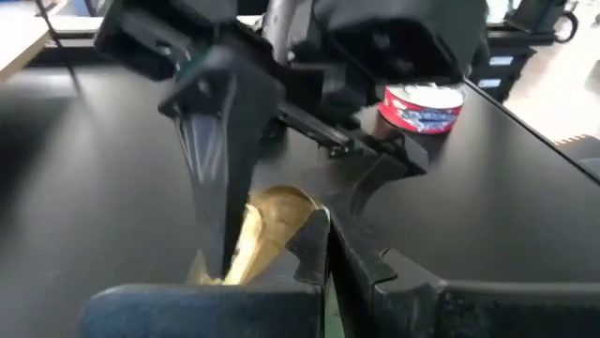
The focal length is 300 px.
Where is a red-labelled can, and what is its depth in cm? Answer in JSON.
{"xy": [419, 108], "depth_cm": 29.8}
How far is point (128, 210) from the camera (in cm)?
21.8
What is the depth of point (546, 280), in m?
0.196
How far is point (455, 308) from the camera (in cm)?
3.4
